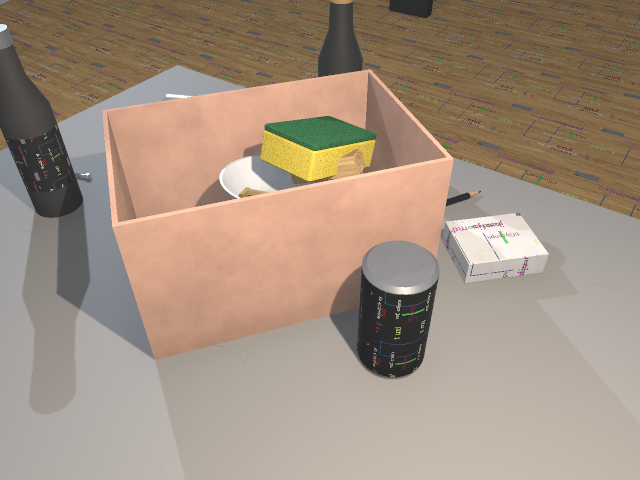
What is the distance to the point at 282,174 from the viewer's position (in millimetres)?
638

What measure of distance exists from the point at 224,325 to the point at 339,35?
39.9cm

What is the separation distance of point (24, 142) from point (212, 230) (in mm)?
322

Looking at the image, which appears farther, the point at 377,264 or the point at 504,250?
the point at 504,250

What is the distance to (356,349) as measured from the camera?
566mm

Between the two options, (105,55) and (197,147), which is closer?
(197,147)

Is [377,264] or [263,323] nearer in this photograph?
[377,264]

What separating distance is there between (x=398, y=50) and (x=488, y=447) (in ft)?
8.91

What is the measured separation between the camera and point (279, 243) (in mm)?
513

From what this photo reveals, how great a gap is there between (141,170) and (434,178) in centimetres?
33.0

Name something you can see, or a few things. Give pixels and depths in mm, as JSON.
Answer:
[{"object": "box", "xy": [494, 247], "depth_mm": 634}]

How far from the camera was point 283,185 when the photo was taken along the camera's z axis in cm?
63.3

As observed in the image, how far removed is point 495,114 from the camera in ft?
7.93

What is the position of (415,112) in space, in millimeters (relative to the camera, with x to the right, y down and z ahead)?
(410, -547, 2435)

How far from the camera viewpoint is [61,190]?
27.94 inches

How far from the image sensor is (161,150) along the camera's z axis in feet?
2.08

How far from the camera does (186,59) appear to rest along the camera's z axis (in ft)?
9.39

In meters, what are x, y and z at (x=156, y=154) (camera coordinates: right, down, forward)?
(-0.183, -0.096, 0.636)
